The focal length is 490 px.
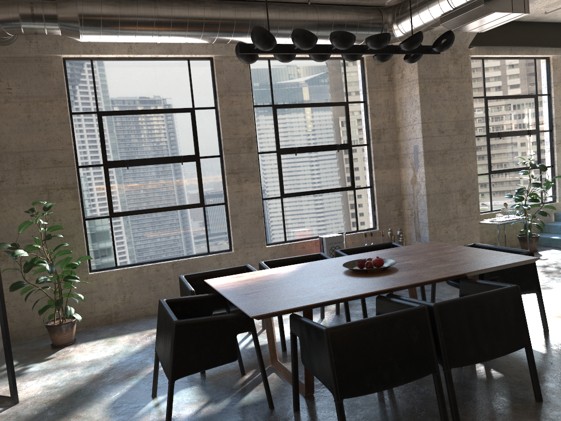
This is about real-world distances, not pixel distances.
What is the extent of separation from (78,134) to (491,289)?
473cm

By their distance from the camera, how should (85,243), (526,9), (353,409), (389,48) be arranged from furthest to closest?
1. (85,243)
2. (526,9)
3. (389,48)
4. (353,409)

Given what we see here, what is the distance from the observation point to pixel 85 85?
5723mm

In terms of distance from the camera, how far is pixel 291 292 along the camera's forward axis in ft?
11.3

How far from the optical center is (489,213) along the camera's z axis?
799 cm

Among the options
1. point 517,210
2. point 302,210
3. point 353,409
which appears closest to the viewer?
point 353,409

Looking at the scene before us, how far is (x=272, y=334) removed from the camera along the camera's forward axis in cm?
408

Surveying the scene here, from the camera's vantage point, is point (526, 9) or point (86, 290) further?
point (86, 290)

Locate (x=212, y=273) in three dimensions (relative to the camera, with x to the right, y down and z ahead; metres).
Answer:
(-0.65, 0.60, 4.65)

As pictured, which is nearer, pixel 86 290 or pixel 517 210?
pixel 86 290

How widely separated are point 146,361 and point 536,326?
11.7 ft

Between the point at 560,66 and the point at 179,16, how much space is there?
22.2 ft

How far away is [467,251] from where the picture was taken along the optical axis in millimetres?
4341

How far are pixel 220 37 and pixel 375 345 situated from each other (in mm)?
4135

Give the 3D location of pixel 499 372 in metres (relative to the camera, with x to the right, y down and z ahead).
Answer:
(1.62, 1.19, 3.58)

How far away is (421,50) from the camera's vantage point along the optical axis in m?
4.11

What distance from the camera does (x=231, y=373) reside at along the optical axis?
4.02 m

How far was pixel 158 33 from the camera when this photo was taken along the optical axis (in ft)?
17.4

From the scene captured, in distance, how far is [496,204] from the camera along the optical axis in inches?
320

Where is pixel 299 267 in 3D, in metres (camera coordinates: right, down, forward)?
(0.17, 0.50, 4.32)

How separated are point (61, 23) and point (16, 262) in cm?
265

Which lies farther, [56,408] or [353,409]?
[56,408]

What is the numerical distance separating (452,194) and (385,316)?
464 cm
